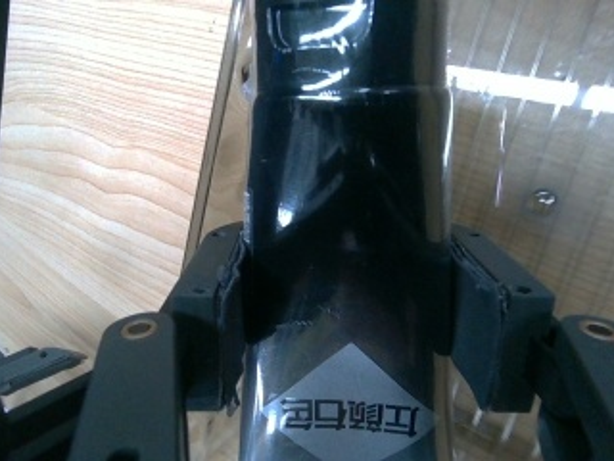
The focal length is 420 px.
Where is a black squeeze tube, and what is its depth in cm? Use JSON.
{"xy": [348, 285], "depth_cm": 7.6}
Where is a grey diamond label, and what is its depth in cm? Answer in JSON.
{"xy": [350, 417], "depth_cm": 7.7}
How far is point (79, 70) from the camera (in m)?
0.242
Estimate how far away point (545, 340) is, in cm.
7.0
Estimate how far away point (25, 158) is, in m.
0.278
